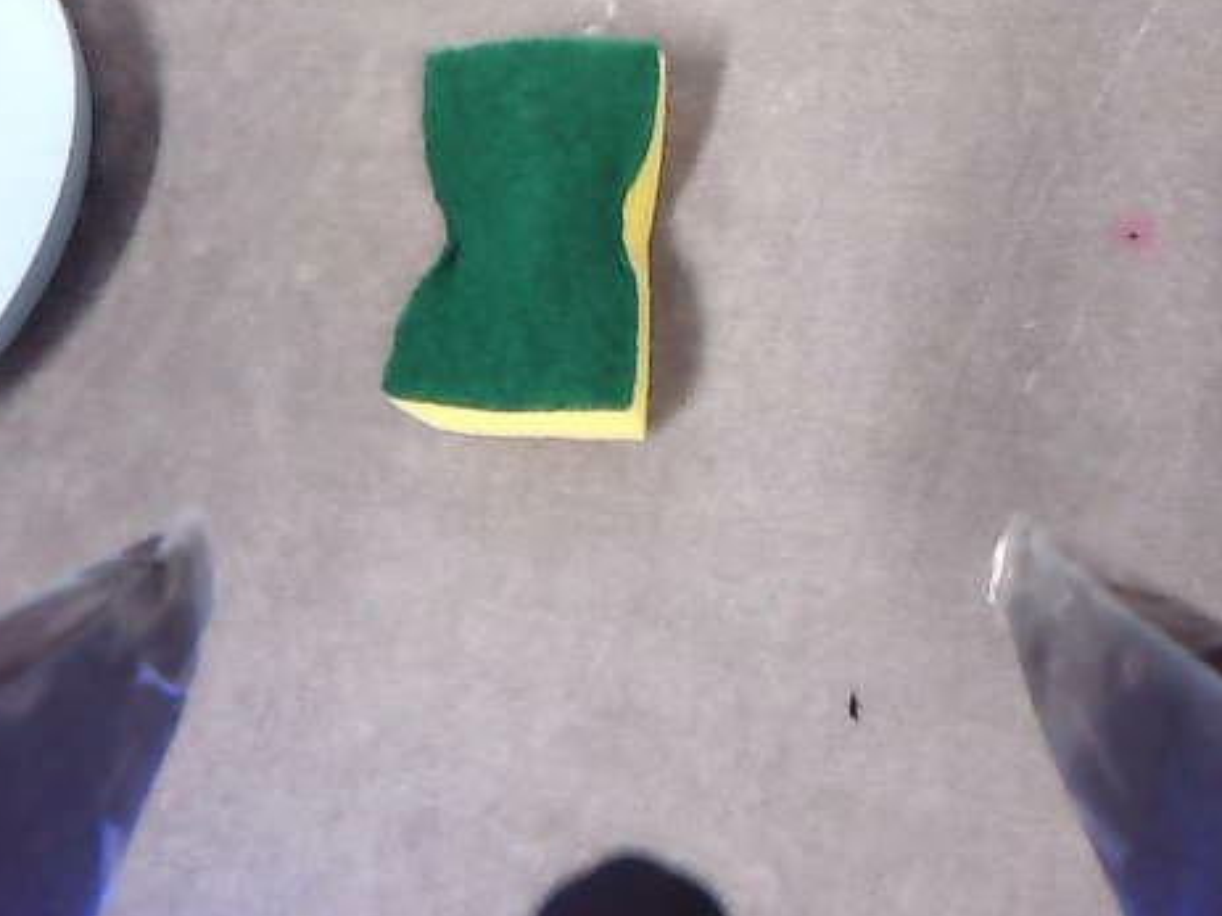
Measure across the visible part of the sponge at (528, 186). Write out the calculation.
Actual size ~ 10.3 cm
Edge pixels: (513, 436), (538, 40)
Size in pixels = sqrt((538 - 513)**2 + (436 - 40)**2) = 397 px
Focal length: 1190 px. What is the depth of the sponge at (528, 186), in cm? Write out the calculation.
Distance = focal length * actual size / size in pixels = 1190 * 10.3 / 397 = 30.9 cm
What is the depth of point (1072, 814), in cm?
9.7
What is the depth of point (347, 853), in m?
0.302
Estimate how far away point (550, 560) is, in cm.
31.0
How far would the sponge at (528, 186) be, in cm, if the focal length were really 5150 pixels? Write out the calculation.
Distance = focal length * actual size / size in pixels = 5150 * 10.3 / 397 = 133.6 cm
